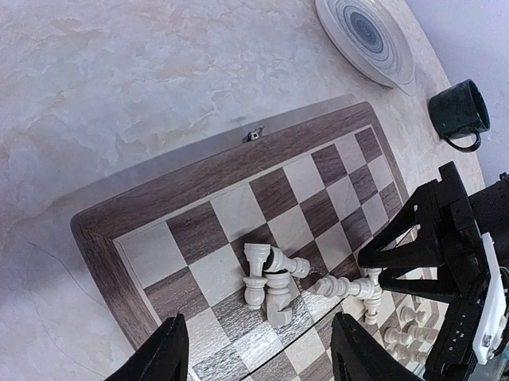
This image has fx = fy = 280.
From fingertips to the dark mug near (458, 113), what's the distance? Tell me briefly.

Measured from the fingertips, the dark mug near (458, 113) is 43.4 centimetres away.

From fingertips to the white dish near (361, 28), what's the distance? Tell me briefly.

Measured from the fingertips, the white dish near (361, 28) is 38.8 centimetres away.

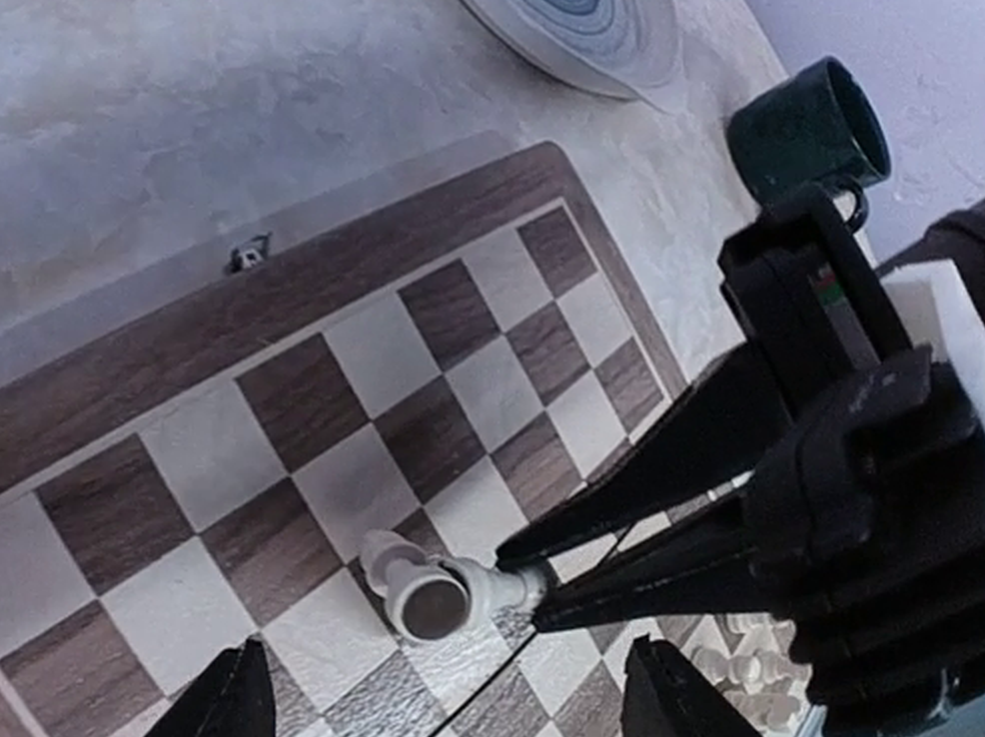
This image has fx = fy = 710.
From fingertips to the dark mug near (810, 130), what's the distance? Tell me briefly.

Measured from the fingertips, the dark mug near (810, 130) is 40.5 centimetres away.

